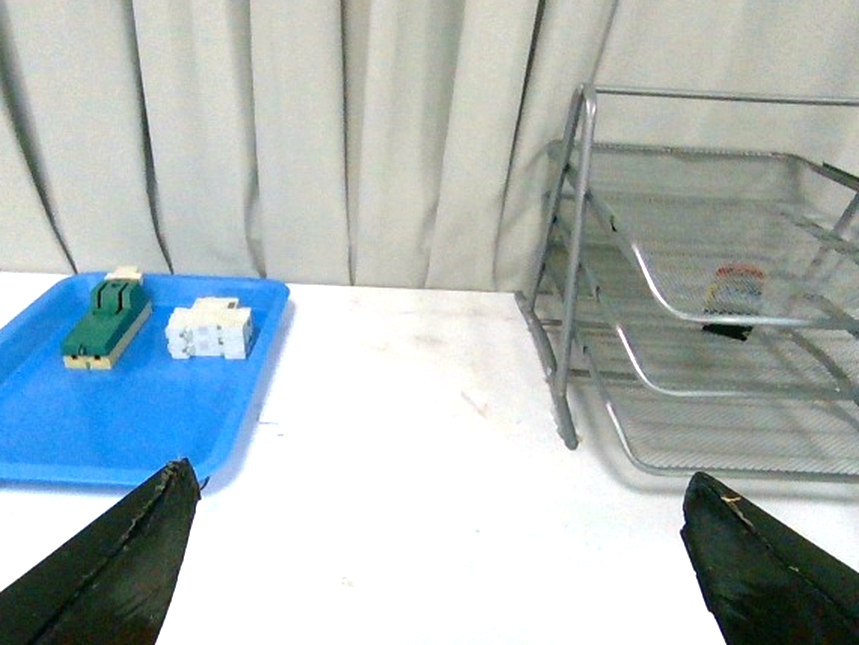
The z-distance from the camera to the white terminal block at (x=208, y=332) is 59 centimeters.
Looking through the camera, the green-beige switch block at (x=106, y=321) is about 60 centimeters away.
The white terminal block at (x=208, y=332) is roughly 8 centimeters across.
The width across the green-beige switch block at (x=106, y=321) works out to 5 centimeters.
